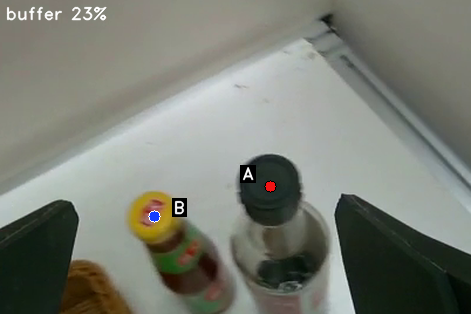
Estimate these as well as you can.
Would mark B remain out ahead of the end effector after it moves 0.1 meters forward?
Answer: Nope.
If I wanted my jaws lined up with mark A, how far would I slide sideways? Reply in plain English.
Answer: From here, 0.029 meters right.
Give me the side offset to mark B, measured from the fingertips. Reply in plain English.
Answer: Looks like 0.036 meters left.
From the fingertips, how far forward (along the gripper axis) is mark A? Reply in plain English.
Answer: 0.047 meters along the approach axis.
